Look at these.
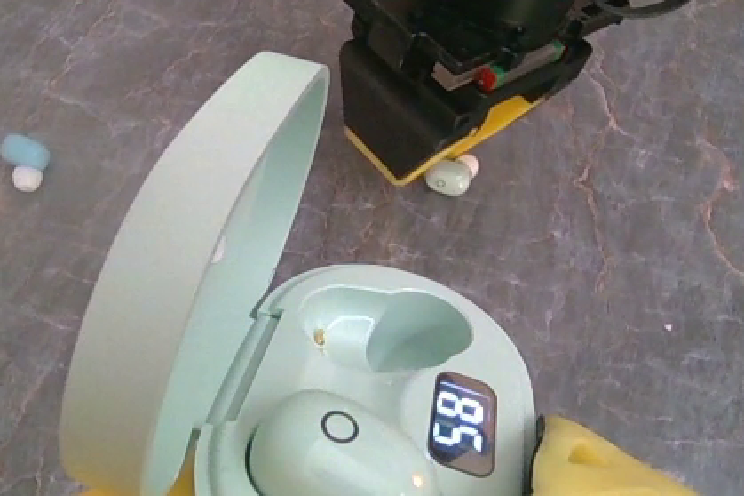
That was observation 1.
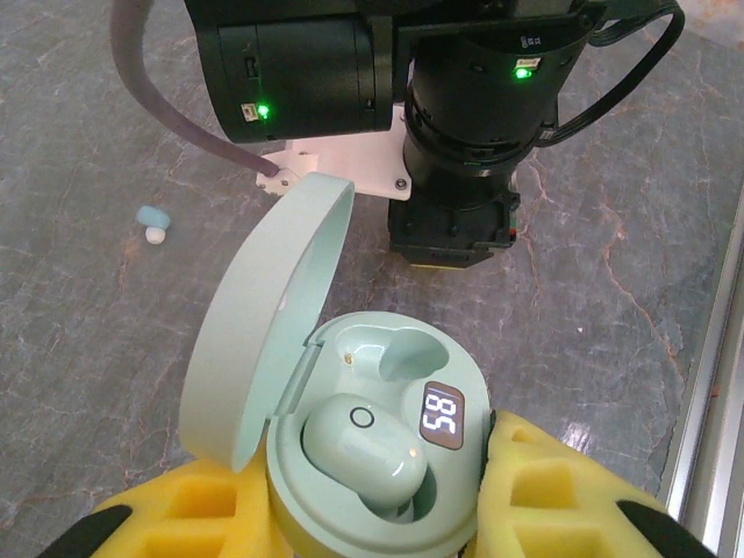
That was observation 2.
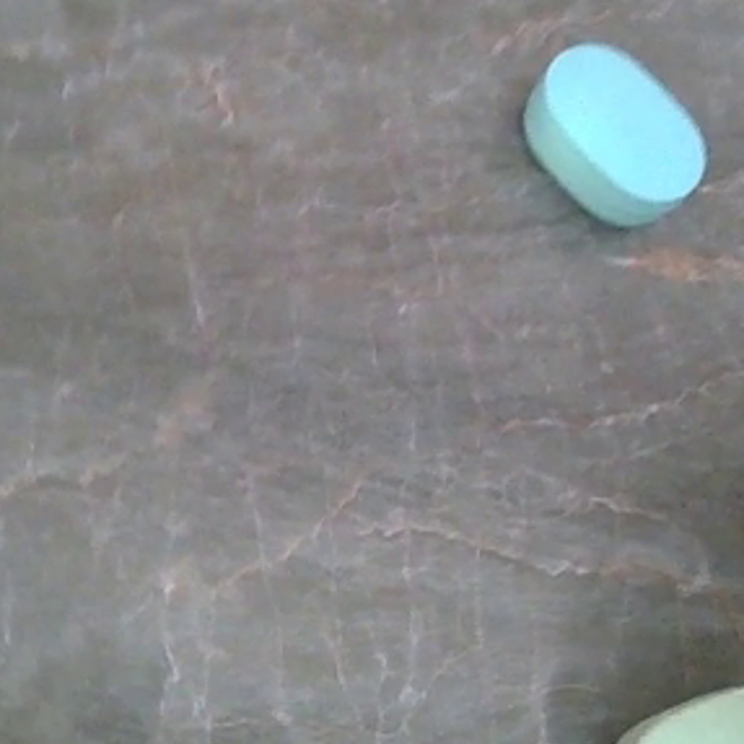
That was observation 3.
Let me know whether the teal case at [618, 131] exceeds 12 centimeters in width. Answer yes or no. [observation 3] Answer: no
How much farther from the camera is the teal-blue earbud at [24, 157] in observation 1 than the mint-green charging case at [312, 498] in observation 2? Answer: 23.8 centimeters
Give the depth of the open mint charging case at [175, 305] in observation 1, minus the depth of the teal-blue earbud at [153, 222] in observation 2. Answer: -24.0 centimeters
